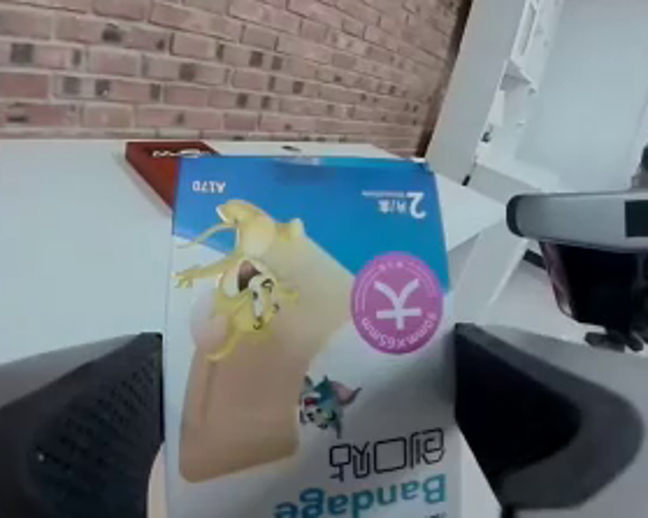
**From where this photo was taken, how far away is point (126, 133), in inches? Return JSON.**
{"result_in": 27.0}

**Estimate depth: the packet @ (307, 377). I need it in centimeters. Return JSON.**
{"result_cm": 9.2}

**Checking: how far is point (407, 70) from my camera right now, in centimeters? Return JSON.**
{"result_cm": 132.3}

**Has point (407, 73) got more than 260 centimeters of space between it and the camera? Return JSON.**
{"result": false}

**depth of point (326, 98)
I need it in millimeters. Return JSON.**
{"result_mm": 1076}

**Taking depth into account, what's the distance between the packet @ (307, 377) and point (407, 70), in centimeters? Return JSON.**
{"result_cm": 152.1}

